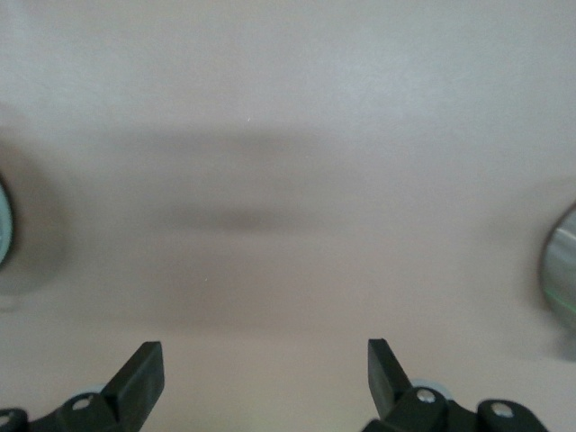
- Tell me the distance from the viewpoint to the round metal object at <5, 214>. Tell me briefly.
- Estimated at 48.5 cm.
